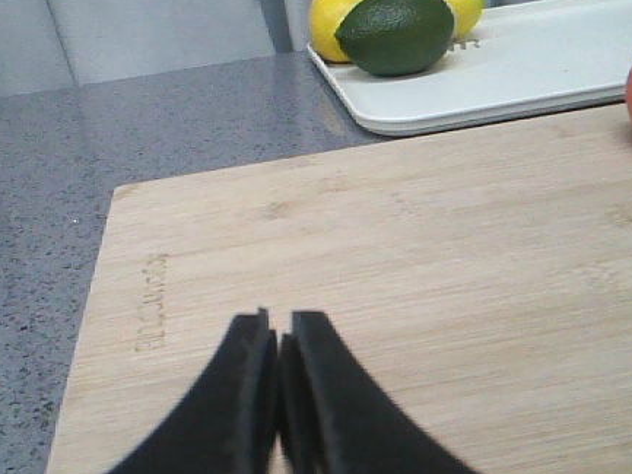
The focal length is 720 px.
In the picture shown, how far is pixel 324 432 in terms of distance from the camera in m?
0.079

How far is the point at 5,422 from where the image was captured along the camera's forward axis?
236 mm

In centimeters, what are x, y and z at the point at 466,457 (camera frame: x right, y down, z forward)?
(3.7, 5.4, 18.4)

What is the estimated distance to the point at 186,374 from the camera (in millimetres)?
222

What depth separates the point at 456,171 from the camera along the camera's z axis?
0.339 metres

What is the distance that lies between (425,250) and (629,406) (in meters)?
0.098

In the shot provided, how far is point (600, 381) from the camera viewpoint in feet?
0.671

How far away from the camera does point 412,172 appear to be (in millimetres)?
342

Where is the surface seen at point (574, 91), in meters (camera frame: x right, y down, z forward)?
(0.150, -0.085, 0.427)

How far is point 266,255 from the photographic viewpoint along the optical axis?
28.4cm

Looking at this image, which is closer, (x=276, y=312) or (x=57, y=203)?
(x=276, y=312)

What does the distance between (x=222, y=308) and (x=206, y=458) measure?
0.596ft

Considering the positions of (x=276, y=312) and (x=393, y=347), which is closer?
(x=393, y=347)

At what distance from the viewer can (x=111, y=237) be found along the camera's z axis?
1.023ft

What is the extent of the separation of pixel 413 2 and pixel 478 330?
0.333 meters

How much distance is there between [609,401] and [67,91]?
1.739 feet

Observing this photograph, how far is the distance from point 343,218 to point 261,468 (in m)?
0.223

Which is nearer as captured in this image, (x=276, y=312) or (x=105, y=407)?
(x=105, y=407)

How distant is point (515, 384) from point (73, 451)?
0.401ft

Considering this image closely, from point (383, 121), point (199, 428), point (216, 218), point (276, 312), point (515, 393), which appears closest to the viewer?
point (199, 428)

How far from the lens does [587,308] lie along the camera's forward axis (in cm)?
23.4

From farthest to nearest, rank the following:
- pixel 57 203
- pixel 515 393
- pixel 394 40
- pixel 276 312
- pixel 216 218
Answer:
pixel 394 40 → pixel 57 203 → pixel 216 218 → pixel 276 312 → pixel 515 393

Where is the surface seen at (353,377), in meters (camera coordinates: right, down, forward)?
(0.005, 0.018, 0.094)
